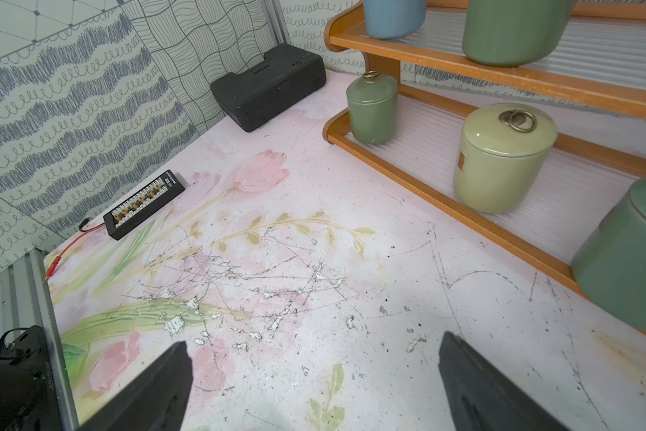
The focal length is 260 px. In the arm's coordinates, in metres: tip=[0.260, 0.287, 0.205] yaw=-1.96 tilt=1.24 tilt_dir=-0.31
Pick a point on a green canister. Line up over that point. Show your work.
Green canister: pixel (372, 90)
Where the gripper would land: (362, 424)
Offset right in the image ≈ 0.066 m
Offset up in the image ≈ 0.339 m
Image right, in the arm's axes = (cos(yaw), sin(yaw)) = (cos(-1.96), sin(-1.96)) = (-0.379, -0.925)
Image up, in the arm's axes = (-sin(yaw), cos(yaw)) = (0.925, -0.379)
Move = offset right · image right + offset up · image up = 0.066 · (-0.379, -0.925) + 0.339 · (0.925, -0.379) = (0.289, -0.190) m
Goal = tip + move = (0.260, 0.287) + (0.289, -0.190) = (0.549, 0.097) m
Distance to move = √(0.289² + (-0.190)²) = 0.346 m
Lined up already (within 0.02 m)? 0.346 ≥ 0.02, so no
